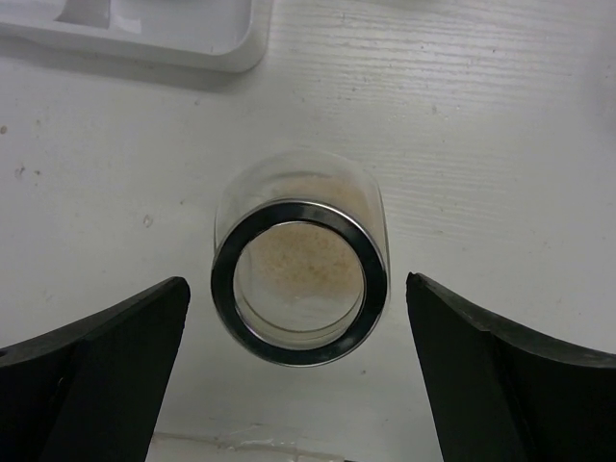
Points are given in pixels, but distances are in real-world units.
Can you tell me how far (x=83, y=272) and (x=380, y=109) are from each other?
0.227 m

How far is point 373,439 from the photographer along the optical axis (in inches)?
11.02

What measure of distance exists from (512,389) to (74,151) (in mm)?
271

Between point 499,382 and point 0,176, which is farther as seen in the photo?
point 0,176

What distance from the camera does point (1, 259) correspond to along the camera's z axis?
261 mm

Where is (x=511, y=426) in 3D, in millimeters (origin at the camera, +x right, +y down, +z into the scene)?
(39, 37, 72)

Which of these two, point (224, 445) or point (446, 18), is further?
point (224, 445)

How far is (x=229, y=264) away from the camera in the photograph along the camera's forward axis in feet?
0.479

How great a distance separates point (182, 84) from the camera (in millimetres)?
234

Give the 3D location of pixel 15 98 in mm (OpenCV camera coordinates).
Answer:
(-187, -86, 239)

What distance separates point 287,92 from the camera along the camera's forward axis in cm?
23.4

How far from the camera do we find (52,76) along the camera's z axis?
9.27 inches

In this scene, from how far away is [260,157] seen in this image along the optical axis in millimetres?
242

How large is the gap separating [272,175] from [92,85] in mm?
126

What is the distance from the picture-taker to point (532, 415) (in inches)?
2.57

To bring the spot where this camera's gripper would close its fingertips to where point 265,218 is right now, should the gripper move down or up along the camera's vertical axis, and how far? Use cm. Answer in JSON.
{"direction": "up", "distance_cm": 2.5}

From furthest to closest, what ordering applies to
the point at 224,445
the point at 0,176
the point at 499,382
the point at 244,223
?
the point at 224,445
the point at 0,176
the point at 244,223
the point at 499,382

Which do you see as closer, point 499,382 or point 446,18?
point 499,382

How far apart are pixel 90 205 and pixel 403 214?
0.207m

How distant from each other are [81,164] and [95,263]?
0.220 feet

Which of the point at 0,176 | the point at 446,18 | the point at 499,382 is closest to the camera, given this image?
the point at 499,382

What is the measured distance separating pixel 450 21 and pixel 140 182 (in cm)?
21.7

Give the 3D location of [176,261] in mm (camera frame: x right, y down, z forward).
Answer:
(-90, 19, 257)

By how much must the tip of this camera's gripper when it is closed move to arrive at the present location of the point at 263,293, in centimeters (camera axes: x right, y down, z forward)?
(-2.6, 2.1, 10.8)

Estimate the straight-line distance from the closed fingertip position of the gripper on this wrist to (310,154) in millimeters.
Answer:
115

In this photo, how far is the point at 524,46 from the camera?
22.5 cm

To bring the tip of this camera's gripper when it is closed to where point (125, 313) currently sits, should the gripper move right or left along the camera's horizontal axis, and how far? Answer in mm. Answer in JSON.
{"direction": "left", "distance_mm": 45}
